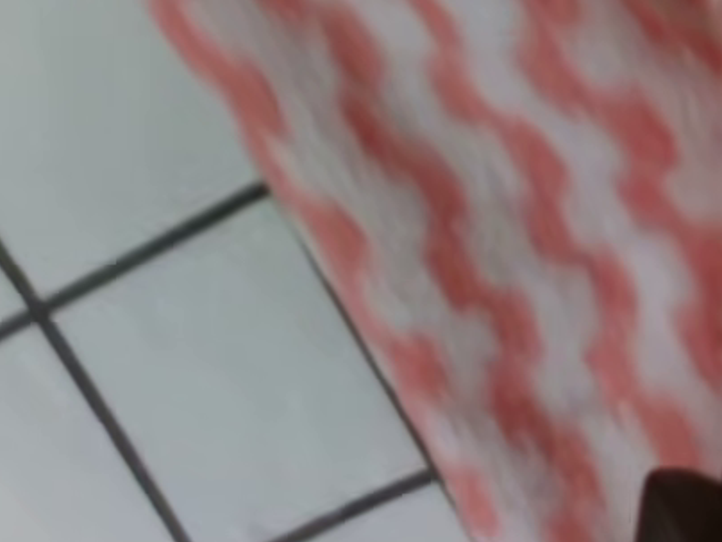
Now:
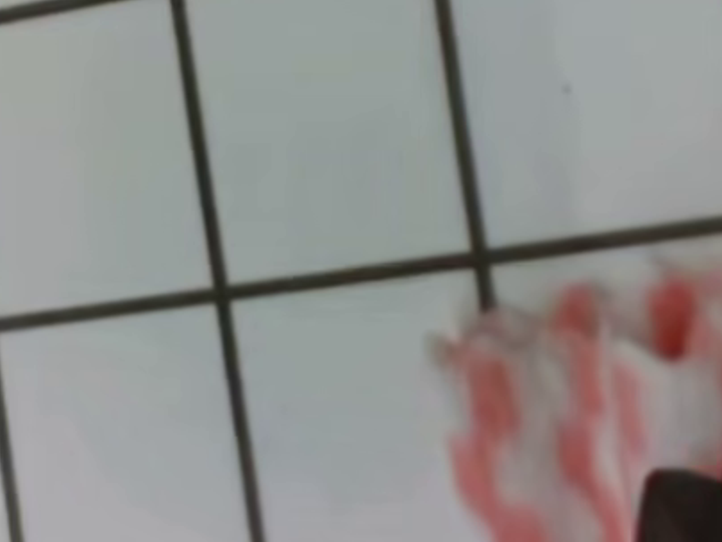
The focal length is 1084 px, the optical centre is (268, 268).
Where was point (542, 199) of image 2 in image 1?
out of view
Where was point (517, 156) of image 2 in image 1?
out of view
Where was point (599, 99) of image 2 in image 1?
out of view
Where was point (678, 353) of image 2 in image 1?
out of view
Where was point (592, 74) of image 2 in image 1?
out of view
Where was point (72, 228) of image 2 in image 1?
out of view
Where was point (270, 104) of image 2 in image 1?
out of view
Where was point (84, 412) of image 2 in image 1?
out of view
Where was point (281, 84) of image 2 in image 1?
out of view
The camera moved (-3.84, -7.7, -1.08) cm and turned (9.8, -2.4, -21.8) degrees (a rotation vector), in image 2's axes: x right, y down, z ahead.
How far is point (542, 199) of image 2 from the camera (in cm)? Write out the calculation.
Same point in image 1: out of view, so can't triangulate
Depth ≈ 15.8 cm
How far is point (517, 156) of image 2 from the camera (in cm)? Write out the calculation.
Same point in image 1: out of view, so can't triangulate
Depth ≈ 15.9 cm
